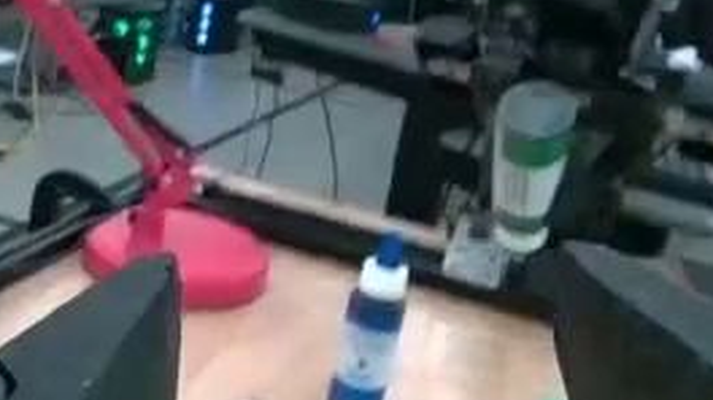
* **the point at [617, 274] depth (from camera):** 9.7 centimetres
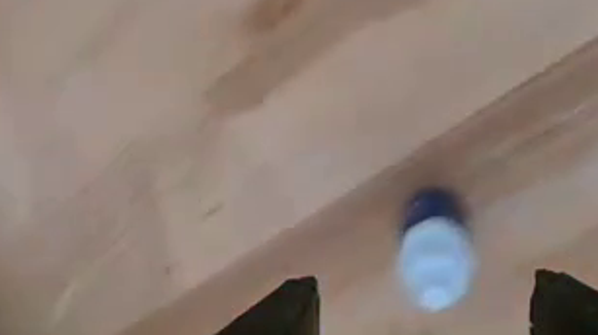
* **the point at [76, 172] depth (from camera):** 19.9 centimetres
